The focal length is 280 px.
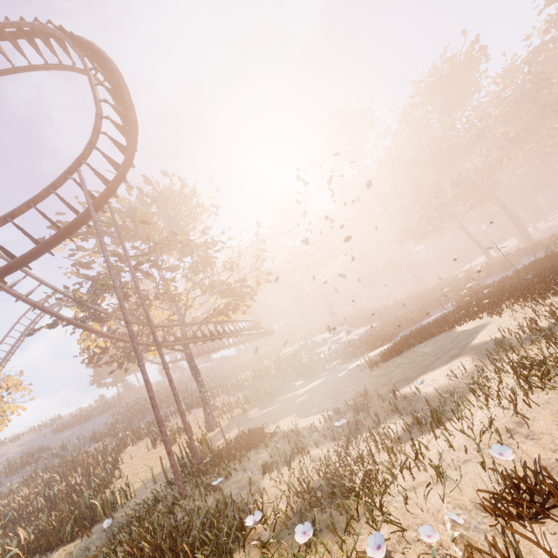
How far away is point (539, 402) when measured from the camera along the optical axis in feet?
13.1

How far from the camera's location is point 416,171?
50.4 m

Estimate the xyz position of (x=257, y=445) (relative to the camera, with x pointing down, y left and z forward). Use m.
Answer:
(5.26, 0.68, 8.84)

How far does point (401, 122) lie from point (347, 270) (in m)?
39.2

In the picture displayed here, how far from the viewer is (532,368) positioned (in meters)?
4.59

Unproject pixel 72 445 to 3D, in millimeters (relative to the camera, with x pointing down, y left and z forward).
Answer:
(18636, 23015, 31141)

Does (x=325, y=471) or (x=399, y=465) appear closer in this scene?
(x=399, y=465)

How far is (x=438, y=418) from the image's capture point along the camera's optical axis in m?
4.76

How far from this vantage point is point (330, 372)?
830 inches

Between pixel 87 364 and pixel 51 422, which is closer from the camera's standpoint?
pixel 87 364

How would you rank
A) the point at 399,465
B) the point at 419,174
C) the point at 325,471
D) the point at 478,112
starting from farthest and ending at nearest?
1. the point at 478,112
2. the point at 419,174
3. the point at 325,471
4. the point at 399,465

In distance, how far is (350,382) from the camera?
40.0 ft

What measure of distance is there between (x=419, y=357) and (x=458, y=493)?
24.3 feet

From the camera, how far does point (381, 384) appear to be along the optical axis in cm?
964

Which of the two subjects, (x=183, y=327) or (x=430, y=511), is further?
(x=183, y=327)

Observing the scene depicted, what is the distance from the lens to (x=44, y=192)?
10.2 m

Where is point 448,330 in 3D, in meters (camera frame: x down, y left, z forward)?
(2.16, -7.05, 11.59)

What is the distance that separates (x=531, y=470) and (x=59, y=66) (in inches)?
908

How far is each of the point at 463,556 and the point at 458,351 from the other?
7015 mm

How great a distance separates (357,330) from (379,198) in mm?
23841

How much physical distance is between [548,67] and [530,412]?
75700 mm

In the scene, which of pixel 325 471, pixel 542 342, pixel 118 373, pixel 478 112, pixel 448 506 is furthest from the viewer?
pixel 478 112

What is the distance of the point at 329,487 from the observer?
4723 millimetres
